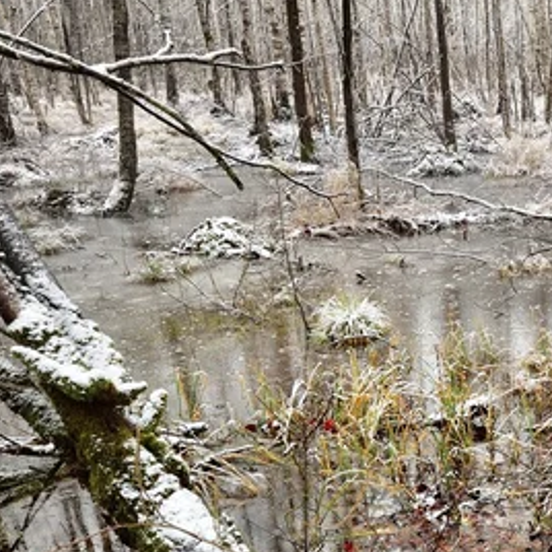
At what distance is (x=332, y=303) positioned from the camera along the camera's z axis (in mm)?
6120

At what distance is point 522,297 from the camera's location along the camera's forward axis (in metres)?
6.73

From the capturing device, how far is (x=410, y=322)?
6324 mm

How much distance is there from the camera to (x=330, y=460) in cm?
395

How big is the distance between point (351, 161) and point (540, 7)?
31.7ft

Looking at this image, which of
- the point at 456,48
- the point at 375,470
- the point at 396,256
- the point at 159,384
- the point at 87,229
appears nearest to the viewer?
the point at 375,470

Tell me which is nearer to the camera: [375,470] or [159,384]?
[375,470]

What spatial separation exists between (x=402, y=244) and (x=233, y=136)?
9.37m

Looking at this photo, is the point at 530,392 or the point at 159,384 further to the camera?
the point at 159,384

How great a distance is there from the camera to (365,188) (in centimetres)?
1107

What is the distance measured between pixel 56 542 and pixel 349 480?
1363mm

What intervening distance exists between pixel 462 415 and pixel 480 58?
1006 inches

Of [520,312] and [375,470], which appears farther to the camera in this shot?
[520,312]

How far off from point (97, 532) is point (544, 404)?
252 centimetres

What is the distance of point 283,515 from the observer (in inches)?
141

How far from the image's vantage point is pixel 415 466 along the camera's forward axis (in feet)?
12.5

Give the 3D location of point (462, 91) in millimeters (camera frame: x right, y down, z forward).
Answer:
(5709, -5497, 23720)

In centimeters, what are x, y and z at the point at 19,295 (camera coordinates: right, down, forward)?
(-101, 10, 328)

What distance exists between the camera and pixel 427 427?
158 inches

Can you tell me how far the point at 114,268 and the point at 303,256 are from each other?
2.12 m

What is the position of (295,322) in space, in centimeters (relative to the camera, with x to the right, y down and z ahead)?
(18, 40, 652)

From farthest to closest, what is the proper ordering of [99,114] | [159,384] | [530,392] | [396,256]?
[99,114], [396,256], [159,384], [530,392]

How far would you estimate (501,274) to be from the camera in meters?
7.39
